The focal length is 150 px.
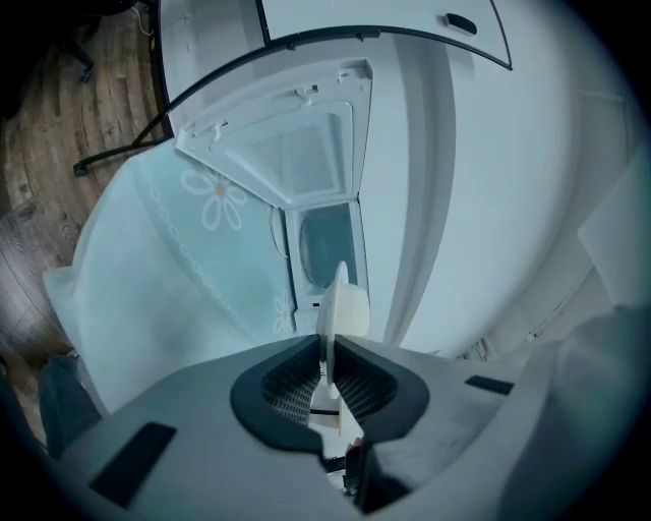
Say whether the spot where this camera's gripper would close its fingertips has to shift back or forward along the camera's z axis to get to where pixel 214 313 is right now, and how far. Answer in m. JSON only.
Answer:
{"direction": "forward", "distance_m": 0.087}

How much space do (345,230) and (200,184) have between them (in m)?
0.398

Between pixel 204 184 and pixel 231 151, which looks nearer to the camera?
pixel 231 151

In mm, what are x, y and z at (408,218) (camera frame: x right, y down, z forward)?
(504, -259, 856)

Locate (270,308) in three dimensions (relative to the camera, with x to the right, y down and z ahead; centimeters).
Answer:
(-14.0, 12.2, 36.4)

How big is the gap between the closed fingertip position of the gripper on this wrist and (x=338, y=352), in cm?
1.7

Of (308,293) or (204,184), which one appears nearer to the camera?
(204,184)

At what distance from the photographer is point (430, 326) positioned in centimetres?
136.5

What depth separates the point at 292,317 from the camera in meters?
0.491

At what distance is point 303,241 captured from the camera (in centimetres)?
51.2

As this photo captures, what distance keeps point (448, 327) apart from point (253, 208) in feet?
6.896

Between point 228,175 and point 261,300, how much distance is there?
0.271 metres

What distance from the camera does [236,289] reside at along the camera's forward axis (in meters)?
0.257

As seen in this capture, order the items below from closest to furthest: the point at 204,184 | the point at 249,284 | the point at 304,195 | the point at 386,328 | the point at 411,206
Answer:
the point at 204,184 < the point at 249,284 < the point at 304,195 < the point at 411,206 < the point at 386,328

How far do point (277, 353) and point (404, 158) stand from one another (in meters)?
0.917

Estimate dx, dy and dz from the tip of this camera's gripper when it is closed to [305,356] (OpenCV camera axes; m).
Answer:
(-0.021, 0.008, -0.022)

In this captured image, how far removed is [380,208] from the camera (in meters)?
0.831

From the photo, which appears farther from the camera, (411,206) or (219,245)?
(411,206)

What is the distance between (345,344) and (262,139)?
255mm

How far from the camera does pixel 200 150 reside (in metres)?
0.150

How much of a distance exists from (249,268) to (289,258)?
0.218m

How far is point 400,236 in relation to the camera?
3.073ft

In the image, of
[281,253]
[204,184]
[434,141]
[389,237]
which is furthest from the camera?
[389,237]

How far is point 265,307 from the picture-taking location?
0.347 metres

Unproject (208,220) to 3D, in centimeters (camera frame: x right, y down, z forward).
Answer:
(-18.7, -6.4, 20.6)

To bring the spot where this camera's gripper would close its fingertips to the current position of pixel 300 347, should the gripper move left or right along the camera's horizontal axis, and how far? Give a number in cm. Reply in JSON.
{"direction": "left", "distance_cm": 2.4}

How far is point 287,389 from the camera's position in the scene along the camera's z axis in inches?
2.75
